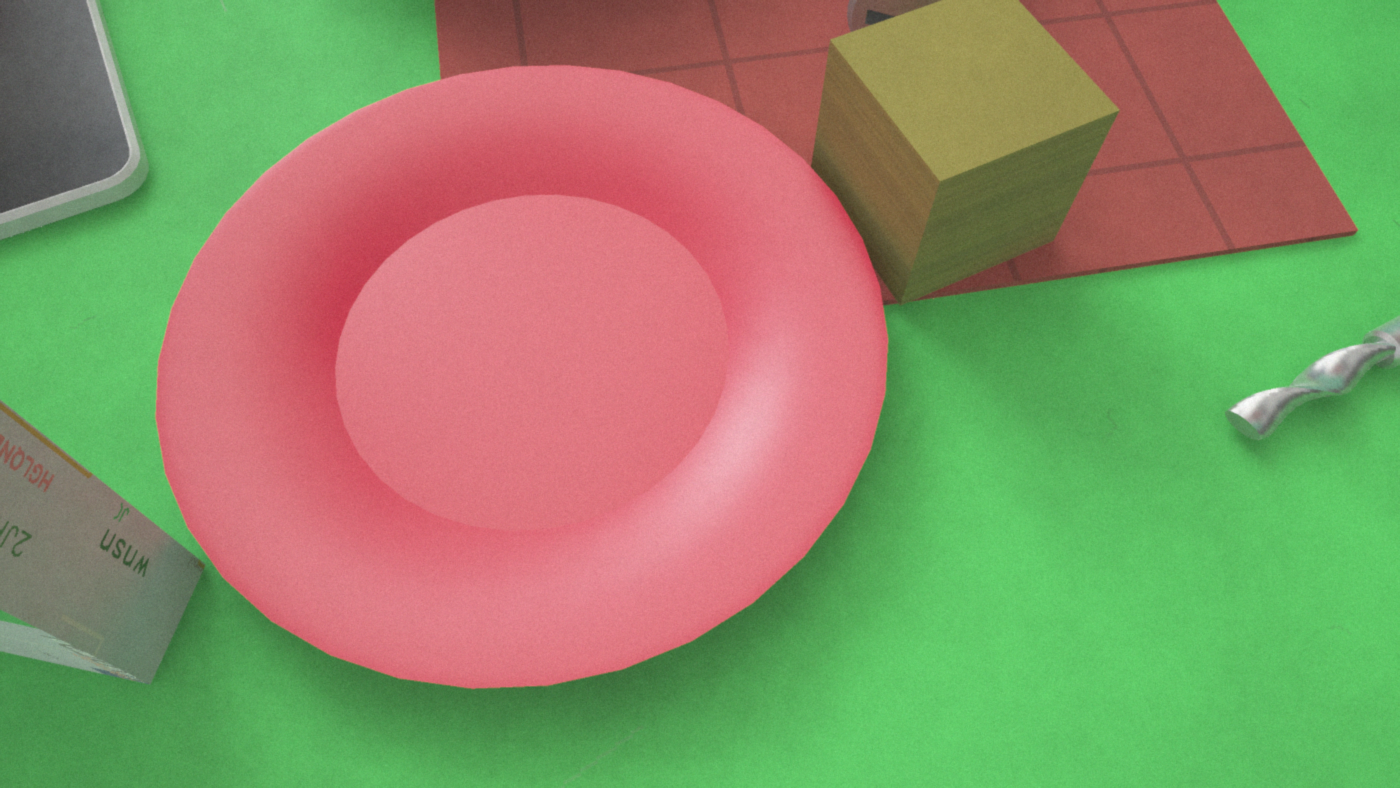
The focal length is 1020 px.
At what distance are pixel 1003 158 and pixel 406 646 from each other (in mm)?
162

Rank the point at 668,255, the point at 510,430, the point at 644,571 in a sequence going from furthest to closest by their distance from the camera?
the point at 668,255 > the point at 510,430 > the point at 644,571

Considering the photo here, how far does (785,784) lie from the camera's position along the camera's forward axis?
0.20m

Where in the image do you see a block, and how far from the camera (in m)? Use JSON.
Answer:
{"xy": [955, 139], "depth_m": 0.223}

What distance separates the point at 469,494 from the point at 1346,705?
7.62 inches

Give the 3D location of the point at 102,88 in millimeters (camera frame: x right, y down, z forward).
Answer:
(-168, -86, 286)

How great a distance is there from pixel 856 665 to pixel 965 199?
0.348ft

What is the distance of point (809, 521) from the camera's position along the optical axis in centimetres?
21.5

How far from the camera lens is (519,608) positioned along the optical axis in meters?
0.21

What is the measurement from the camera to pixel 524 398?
0.789 feet

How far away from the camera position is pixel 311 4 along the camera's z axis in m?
0.32

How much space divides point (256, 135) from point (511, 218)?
8.4 centimetres

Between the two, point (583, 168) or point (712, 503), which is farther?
point (583, 168)

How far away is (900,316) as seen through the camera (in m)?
0.26

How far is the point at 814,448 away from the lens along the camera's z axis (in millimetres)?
225

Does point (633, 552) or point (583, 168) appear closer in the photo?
point (633, 552)

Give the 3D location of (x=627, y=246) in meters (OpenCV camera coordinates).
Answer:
(-0.019, -0.038, 0.262)

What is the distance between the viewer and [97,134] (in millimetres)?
277
